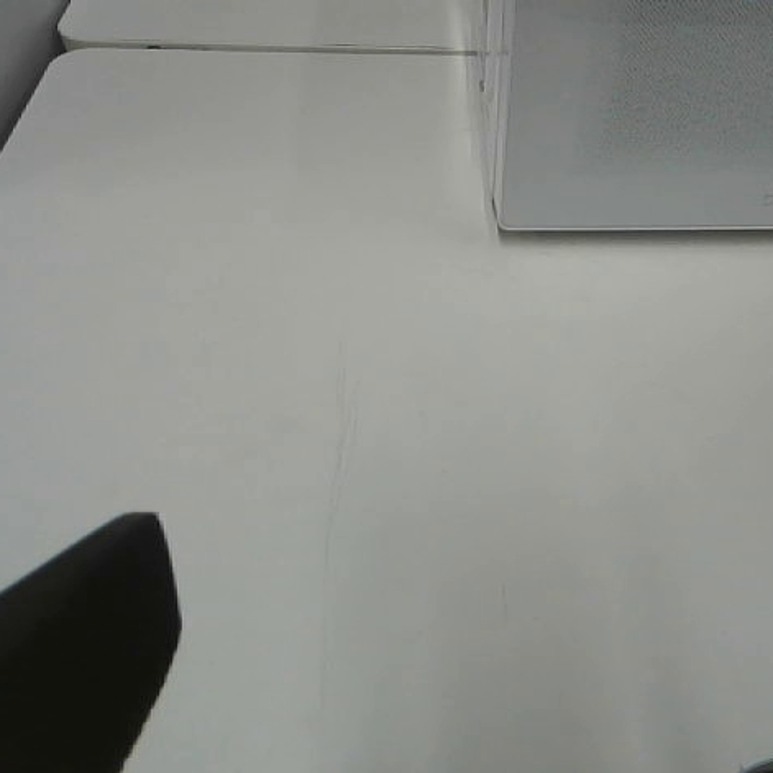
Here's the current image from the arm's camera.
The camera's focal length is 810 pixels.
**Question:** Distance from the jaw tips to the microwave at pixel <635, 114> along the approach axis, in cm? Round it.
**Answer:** 39

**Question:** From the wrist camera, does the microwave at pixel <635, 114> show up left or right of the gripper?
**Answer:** right

